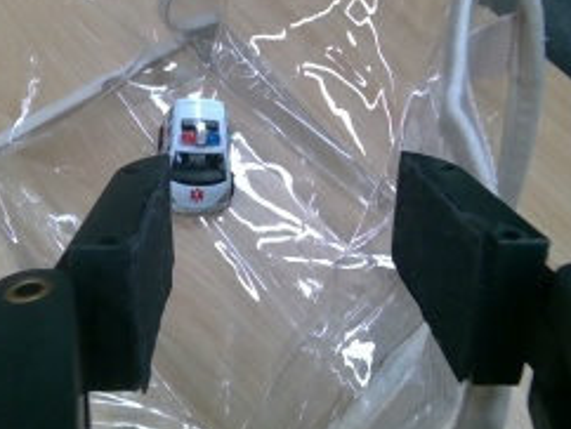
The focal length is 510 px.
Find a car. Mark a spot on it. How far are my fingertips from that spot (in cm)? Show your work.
Where the fingertips would meet: at (282, 185), depth ≈ 11.2 cm
Car: at (197, 137), depth ≈ 27.8 cm
Ahead = object depth - fingertip depth = 27.8 - 11.2 = 16.6 cm
Right of the fingertips ≈ -3.3 cm
Down from the fingertips ≈ -1.6 cm
Straight-line distance = √(ahead² + right² + down²) = √(16.6² + (-3.3)² + (-1.6)²) = 17.0 cm
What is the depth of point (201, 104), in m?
0.286
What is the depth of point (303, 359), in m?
0.266
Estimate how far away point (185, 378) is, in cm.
25.5
